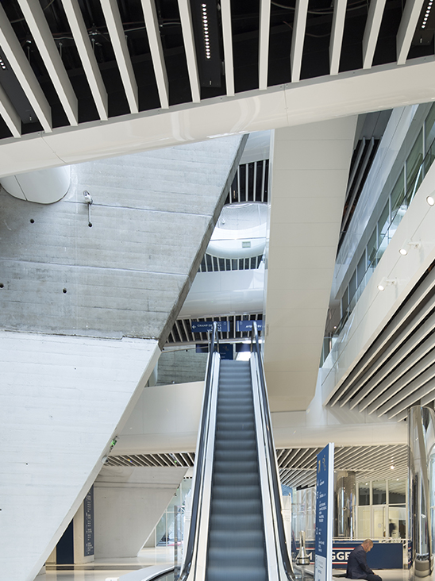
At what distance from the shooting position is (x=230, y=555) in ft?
23.6

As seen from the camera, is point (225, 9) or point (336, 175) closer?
point (225, 9)

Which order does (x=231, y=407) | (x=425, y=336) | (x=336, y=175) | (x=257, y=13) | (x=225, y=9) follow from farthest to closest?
1. (x=231, y=407)
2. (x=425, y=336)
3. (x=336, y=175)
4. (x=257, y=13)
5. (x=225, y=9)

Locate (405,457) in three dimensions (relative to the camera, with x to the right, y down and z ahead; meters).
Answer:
(6.26, 5.56, 22.26)

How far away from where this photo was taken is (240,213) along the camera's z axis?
22.7 m

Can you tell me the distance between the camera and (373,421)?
659 inches

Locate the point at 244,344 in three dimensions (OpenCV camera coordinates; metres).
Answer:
(0.95, 1.92, 24.37)

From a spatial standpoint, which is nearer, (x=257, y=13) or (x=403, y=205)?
(x=257, y=13)

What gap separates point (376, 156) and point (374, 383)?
433cm

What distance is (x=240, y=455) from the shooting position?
10.1 m

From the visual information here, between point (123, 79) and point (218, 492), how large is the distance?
5.93 meters

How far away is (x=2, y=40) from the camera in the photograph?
4.07 meters

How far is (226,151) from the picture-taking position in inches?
585

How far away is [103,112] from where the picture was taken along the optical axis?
4.71m

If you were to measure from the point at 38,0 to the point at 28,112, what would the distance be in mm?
955

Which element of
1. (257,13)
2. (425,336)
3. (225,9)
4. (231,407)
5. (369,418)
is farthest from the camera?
(369,418)

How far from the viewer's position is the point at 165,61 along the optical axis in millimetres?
4769

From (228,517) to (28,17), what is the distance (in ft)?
19.7

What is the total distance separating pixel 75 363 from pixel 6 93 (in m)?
9.01

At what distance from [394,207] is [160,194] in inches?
248

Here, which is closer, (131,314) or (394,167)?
(394,167)

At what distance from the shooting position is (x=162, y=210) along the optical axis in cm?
1455

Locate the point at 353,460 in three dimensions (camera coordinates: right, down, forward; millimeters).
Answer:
(4803, 5994, 23594)
